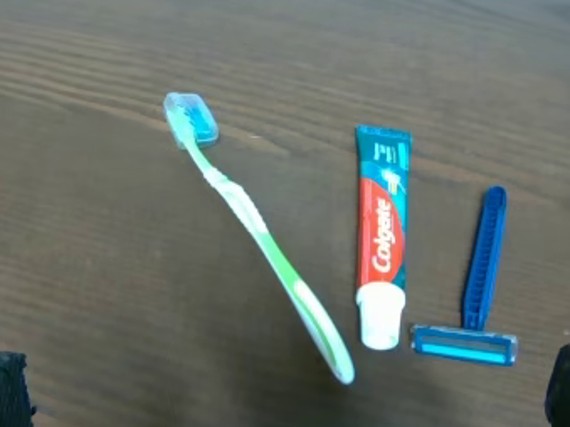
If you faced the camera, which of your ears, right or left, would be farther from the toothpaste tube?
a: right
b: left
a: right
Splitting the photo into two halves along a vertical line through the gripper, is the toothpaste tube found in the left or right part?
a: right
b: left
a: right
